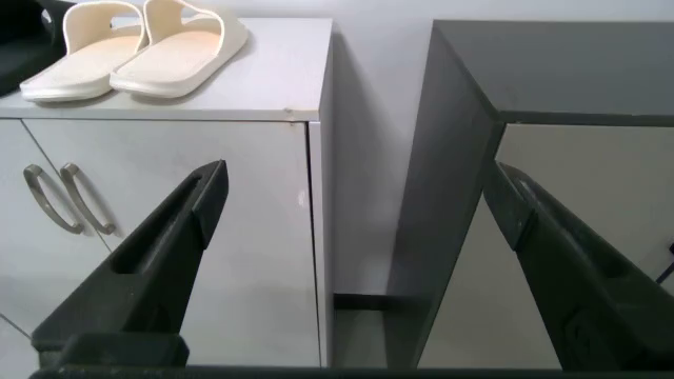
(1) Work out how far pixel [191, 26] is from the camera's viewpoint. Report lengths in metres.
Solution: about 0.503 m
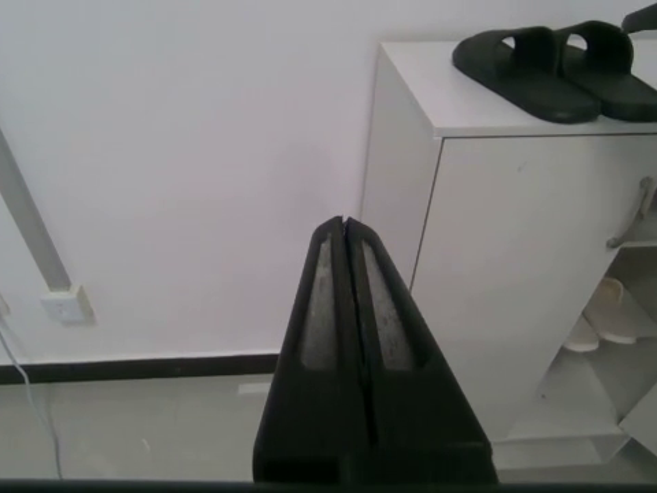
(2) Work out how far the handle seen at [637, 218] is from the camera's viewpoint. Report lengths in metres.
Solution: about 0.487 m
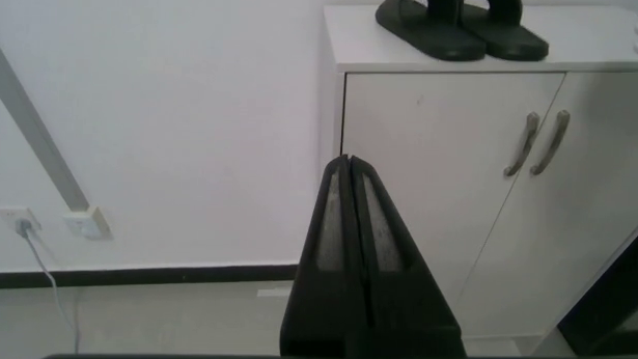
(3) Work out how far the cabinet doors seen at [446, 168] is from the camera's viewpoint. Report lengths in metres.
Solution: about 0.439 m
